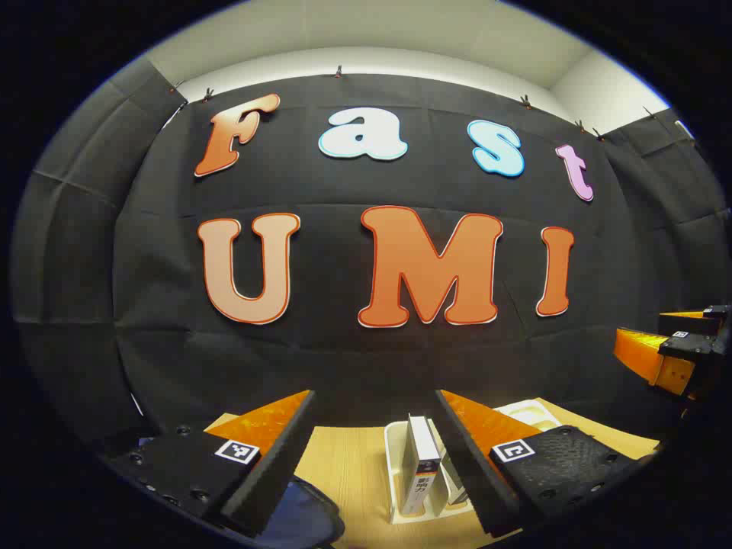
Tell me whether the wooden table located at <349, 465> is closer to the camera than the surface at <262, 123>.

yes

Looking at this photo, what's the depth of the surface at <306, 184>? (in centimeters) A rough figure will do. Just the number.

57

Estimate the camera's range to the surface at <223, 130>. (in centimeters) A rough figure will do. Just the number.

57

distance camera the surface at <441, 330>
(in centimeters) A rough figure will do. Just the number.

59

In this picture, how far from the camera is the surface at <293, 290>? (in centimeters) A rough figure will do. Just the number.

57

Depth to the surface at <326, 130>, please. (in centimeters) A rough figure will do. Just the number.

58

depth of the surface at <465, 381>
(in centimeters) A rough figure will do. Just the number.

60

How far would I have to move to get from the surface at <326, 130> to the wooden table located at <349, 465> in a straight line? (in centimeters) A rough figure will do. Just the number.

102

